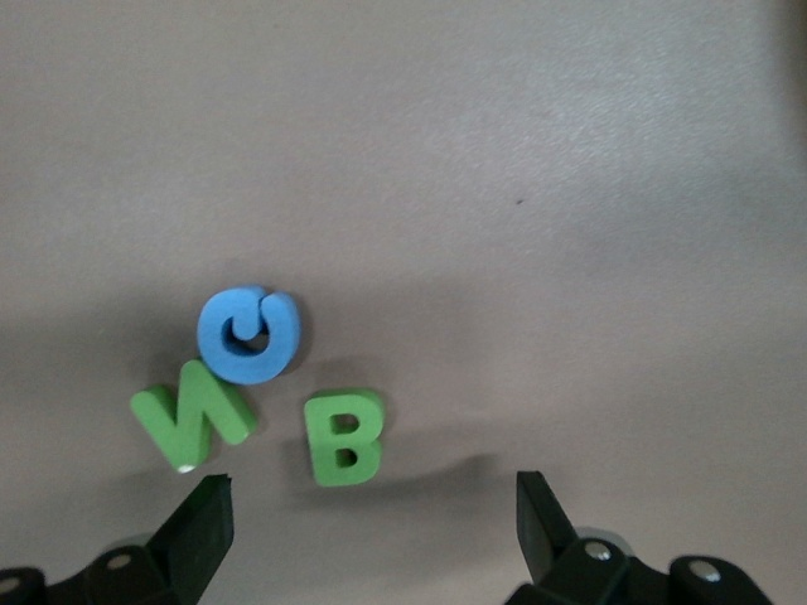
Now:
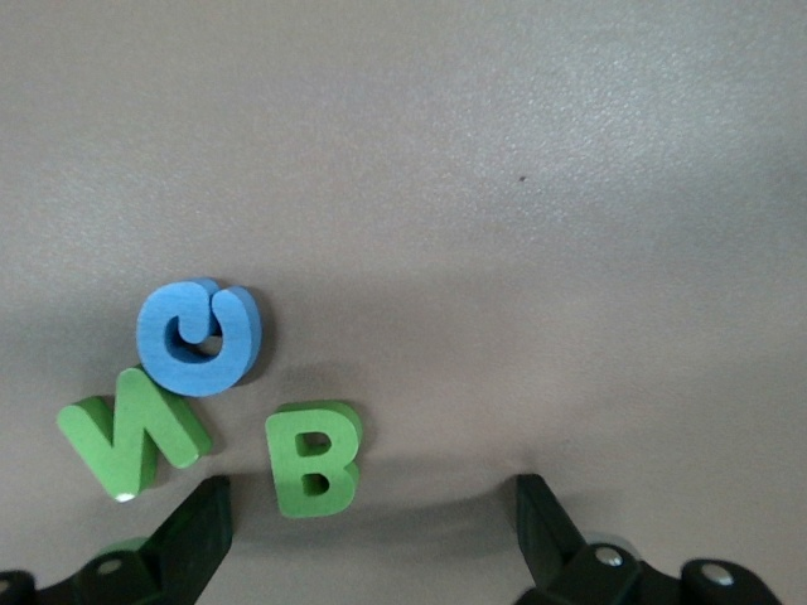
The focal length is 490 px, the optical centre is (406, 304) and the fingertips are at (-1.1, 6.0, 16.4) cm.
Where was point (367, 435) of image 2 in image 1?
[389, 416]
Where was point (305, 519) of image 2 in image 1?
[337, 487]
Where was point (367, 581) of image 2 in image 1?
[387, 540]
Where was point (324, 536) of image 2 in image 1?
[352, 500]
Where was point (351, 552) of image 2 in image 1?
[374, 514]
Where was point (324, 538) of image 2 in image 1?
[352, 502]
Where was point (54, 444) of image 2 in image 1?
[127, 424]
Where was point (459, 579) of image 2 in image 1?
[464, 537]
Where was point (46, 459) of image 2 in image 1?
[117, 437]
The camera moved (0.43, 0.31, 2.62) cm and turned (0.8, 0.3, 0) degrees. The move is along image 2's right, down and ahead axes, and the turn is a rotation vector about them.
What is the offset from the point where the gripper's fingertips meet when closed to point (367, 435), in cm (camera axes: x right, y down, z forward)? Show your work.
Same point in image 1: (389, 416)
Lens distortion: small
With the camera's turn undone = (389, 416) rotated by (-0.8, -0.3, 0) degrees = (386, 423)
Disparity in x = 386 - 367 = 19 px
Pixels from centre = 386 - 406 = -20 px
Depth = (focal length × move right - pixels from centre × move ahead) / disparity = (490 × 0.43 - (-20) × 2.62) / 19 = (210.7 - (-52.4)) / 19 = 263.1 / 19 = 13.8 cm
Right of the camera = (x - centre x) × depth / focal length = (367 - 406) × 13.8 / 490 = -1.1 cm
Down from the camera = (y - centre y) × depth / focal length = (435 - 304) × 13.8 / 490 = 3.7 cm
From the fingertips = (right, down, depth) - fingertips = (-1.1, 3.7, 13.8) - (-1.1, 6.0, 16.4) = (0.0, -2.3, -2.6) cm
Between the fingers? no
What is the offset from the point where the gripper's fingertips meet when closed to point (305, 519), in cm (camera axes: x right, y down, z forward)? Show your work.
Same point in image 1: (337, 487)
Lens distortion: small
With the camera's turn undone = (337, 487) rotated by (-0.8, -0.3, 0) degrees = (334, 495)
Disparity in x = 334 - 305 = 29 px
Pixels from centre = 334 - 406 = -72 px
Depth = (focal length × move right - pixels from centre × move ahead) / disparity = (490 × 0.43 - (-72) × 2.62) / 29 = (210.7 - (-188.64)) / 29 = 399.34 / 29 = 13.8 cm
Right of the camera = (x - centre x) × depth / focal length = (305 - 406) × 13.8 / 490 = -2.8 cm
Down from the camera = (y - centre y) × depth / focal length = (519 - 304) × 13.8 / 490 = 6.1 cm
From the fingertips = (right, down, depth) - fingertips = (-2.8, 6.1, 13.8) - (-1.1, 6.0, 16.4) = (-1.7, 0.1, -2.6) cm
Between the fingers? maybe
